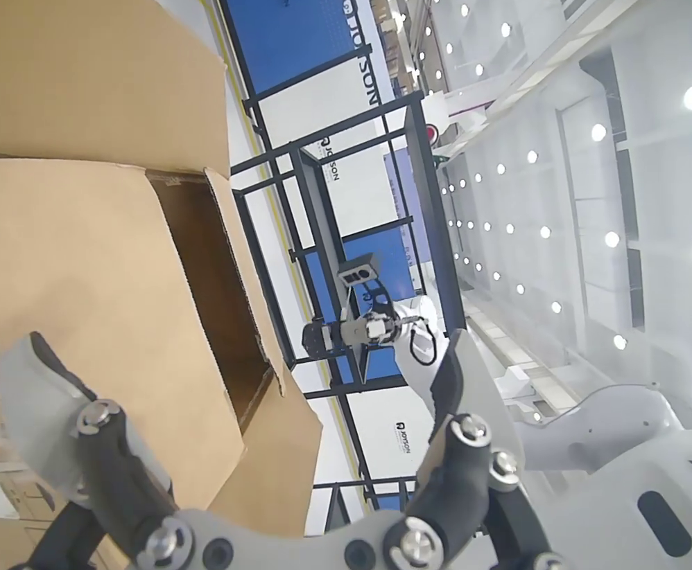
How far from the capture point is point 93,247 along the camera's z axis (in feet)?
0.528

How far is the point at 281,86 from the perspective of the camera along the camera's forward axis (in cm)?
291.4

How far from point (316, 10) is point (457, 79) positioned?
3.136 meters

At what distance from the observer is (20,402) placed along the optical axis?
68mm

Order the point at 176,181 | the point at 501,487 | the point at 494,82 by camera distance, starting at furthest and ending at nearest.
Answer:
the point at 494,82 → the point at 176,181 → the point at 501,487

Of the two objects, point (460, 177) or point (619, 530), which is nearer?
point (619, 530)

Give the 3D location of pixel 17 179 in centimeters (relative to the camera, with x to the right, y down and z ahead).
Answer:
(-14.6, -5.0, 12.7)

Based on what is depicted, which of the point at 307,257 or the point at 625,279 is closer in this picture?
the point at 307,257

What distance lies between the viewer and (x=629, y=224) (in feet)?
14.560

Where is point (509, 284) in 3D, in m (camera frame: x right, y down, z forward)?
(2.728, 0.003, 6.018)

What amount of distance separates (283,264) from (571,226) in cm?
405.0

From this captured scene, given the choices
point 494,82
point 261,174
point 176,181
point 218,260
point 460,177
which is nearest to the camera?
point 176,181

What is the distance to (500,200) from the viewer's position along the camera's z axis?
577.6 centimetres

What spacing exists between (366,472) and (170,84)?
3.917 meters

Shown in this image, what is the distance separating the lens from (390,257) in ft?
10.407

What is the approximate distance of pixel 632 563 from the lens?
0.267 m

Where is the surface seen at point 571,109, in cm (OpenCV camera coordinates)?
(280.6, -218.2, 464.3)

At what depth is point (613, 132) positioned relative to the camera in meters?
4.311

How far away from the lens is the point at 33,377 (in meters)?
0.072

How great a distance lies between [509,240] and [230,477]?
6.211 m

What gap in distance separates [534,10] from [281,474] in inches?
217.07

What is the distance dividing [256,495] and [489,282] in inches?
256.72

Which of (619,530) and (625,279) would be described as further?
(625,279)
